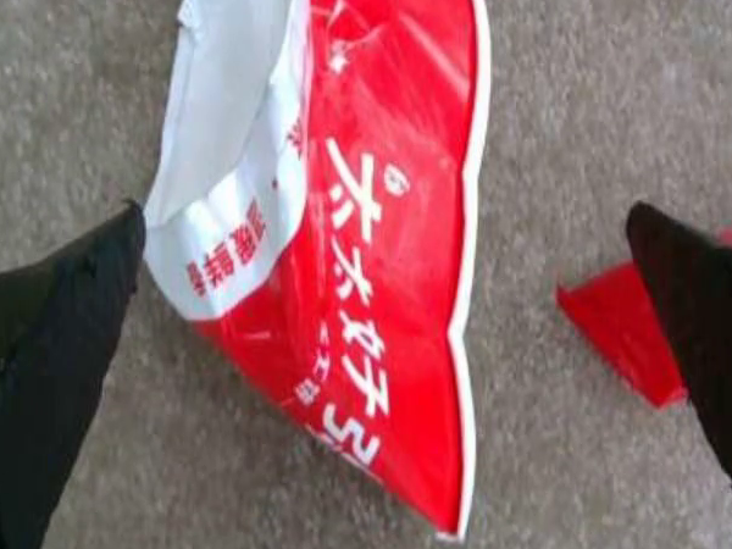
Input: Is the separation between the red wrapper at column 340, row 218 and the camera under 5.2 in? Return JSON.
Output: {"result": false}
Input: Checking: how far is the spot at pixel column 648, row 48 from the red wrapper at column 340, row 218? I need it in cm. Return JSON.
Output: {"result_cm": 17.6}
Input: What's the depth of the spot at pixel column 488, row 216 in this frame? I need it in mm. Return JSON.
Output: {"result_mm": 226}
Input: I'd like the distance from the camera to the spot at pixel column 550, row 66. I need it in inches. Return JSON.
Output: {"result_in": 9.8}
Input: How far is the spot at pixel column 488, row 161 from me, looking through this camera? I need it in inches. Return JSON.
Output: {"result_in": 9.1}
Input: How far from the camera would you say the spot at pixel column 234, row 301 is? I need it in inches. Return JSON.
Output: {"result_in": 5.7}
